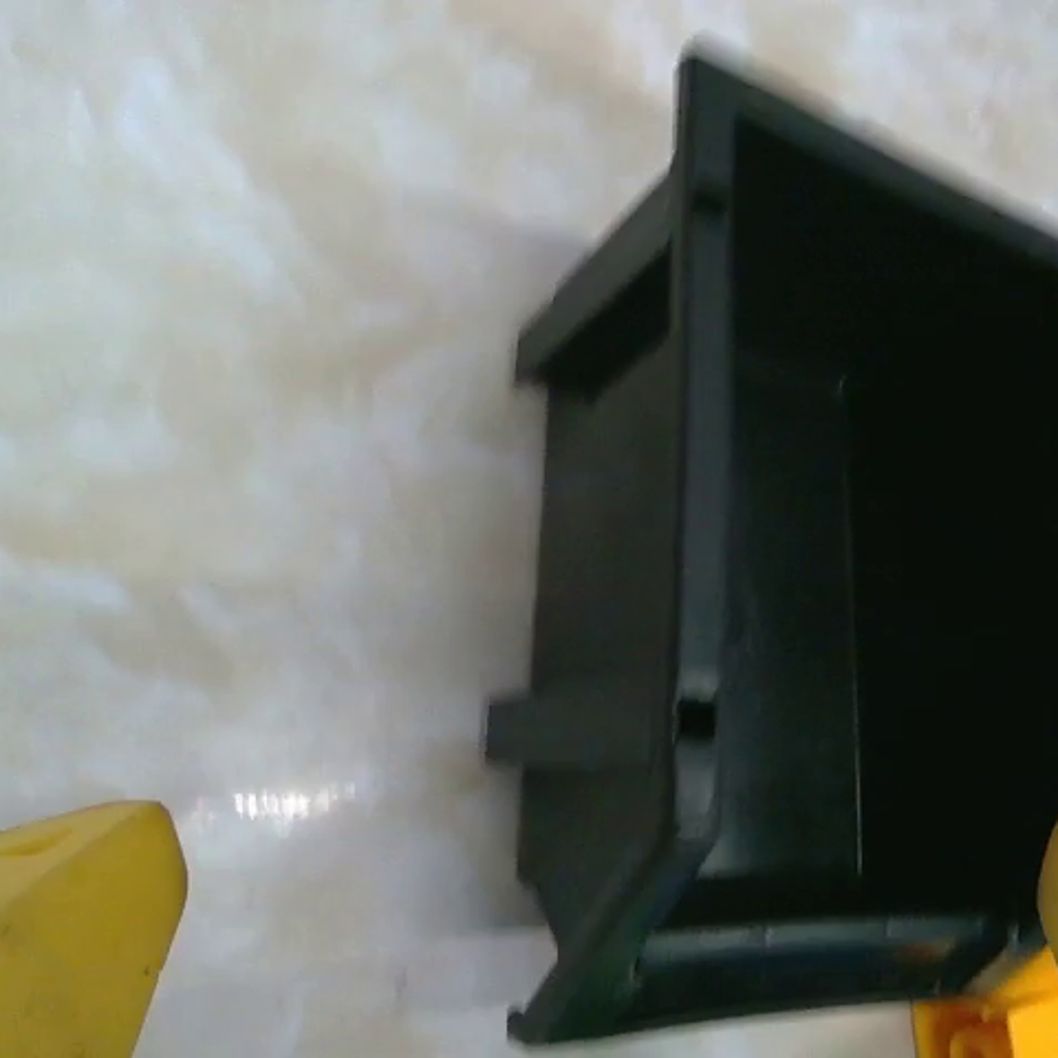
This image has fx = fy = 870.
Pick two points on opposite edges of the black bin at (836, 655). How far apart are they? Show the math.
True size: about 18.1 cm
Edges: (769, 93), (842, 1001)
Size in the image = sqrt((842 - 769)^2 + (1001 - 93)^2) = 911 px
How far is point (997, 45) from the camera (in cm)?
37.1
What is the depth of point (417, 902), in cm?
17.8
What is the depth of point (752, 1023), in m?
0.208
